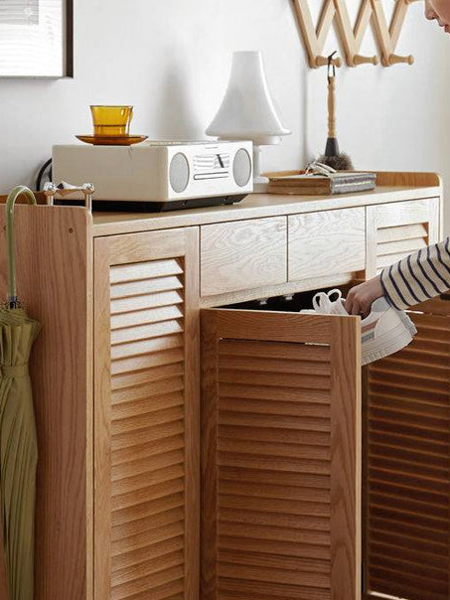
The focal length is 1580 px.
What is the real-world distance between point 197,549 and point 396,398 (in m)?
0.65

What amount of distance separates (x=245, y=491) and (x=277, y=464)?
8cm

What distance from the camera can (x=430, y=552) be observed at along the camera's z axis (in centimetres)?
306

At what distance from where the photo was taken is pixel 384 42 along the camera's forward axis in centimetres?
395

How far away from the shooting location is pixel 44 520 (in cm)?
237

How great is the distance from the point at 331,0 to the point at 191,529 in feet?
5.22

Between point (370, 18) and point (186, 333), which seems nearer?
point (186, 333)

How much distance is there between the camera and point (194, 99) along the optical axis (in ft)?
10.7

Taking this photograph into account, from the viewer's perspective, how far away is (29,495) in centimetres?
234

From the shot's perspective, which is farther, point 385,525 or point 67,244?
point 385,525

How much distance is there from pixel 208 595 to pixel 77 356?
548 mm

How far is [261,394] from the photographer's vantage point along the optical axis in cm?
258

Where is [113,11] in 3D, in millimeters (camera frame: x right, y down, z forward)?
(-208, -539, 2989)

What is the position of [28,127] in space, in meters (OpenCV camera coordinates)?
(-0.34, -0.30, 2.78)

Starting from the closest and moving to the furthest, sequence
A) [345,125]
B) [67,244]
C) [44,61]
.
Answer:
[67,244]
[44,61]
[345,125]

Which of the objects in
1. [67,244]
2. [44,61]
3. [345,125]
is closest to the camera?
[67,244]

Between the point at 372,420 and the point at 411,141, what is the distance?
119 centimetres

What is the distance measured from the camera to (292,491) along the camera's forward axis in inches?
101

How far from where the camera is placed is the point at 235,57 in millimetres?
3263

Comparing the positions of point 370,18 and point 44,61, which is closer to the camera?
point 44,61

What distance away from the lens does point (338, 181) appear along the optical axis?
3.07m

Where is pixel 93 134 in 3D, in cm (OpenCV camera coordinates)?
(-23, -29, 283)

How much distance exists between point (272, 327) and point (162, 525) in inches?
14.4
